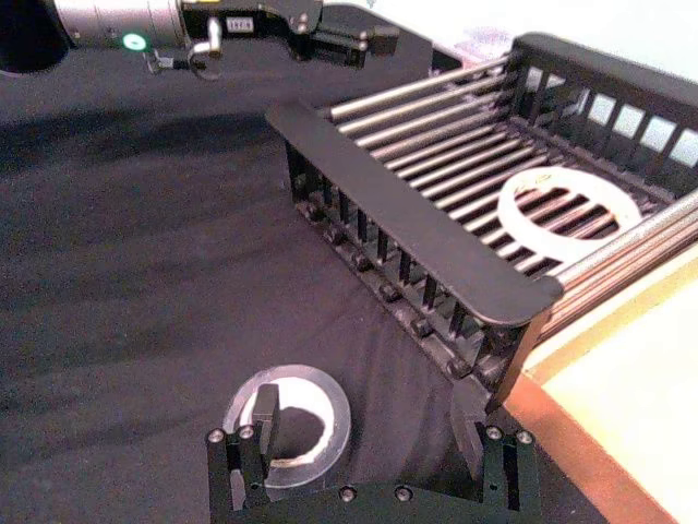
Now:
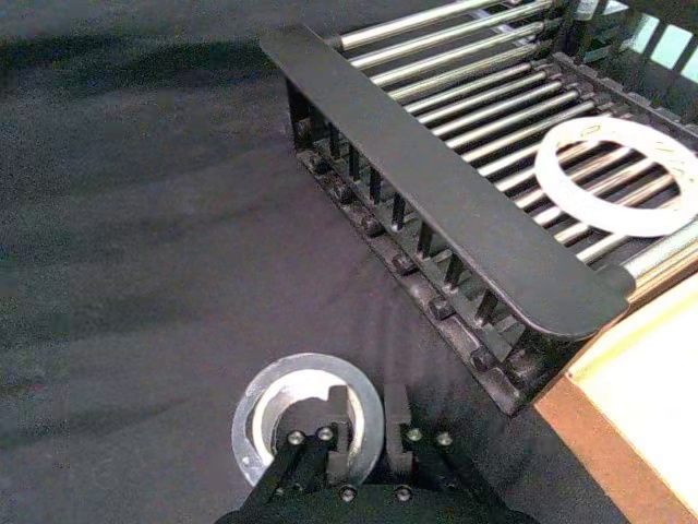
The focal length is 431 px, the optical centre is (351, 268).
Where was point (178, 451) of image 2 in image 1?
[197, 454]
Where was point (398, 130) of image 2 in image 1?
[378, 179]
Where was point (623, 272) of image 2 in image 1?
[554, 280]
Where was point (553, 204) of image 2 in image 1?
[513, 240]
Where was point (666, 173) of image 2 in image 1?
[607, 212]
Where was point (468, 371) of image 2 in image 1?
[446, 379]
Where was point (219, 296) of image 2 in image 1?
[230, 324]
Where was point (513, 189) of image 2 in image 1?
[479, 229]
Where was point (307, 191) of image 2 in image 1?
[304, 235]
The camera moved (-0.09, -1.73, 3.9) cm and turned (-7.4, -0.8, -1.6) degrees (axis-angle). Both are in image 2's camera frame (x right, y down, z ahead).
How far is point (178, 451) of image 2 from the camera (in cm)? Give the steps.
In image 1: (197, 454)
Lens distortion: small
Corrected for the turn = (197, 454) rotated by (7.4, 0.8, 1.6) degrees = (206, 386)
Parallax in y = 386 − 451 = -65 px
Pixels from centre = 386 − 268 = 118 px
Depth = (focal length × move down − pixels from centre × move ahead) ÷ parallax = (431 × (-1.73) − 118 × 3.9) ÷ (-65) = (-745.63 − 460.2) ÷ (-65) = -1205.83 ÷ (-65) = 18.6 cm
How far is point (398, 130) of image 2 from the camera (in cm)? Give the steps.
In image 1: (378, 179)
Lens distortion: small
Corrected for the turn = (378, 179) rotated by (7.4, 0.8, 1.6) degrees = (389, 120)
Parallax in y = 120 − 130 = -10 px
Pixels from centre = 120 − 268 = -148 px
Depth = (focal length × move down − pixels from centre × move ahead) ÷ parallax = (431 × (-1.73) − (-148) × 3.9) ÷ (-10) = (-745.63 − (-577.2)) ÷ (-10) = -168.43 ÷ (-10) = 16.8 cm
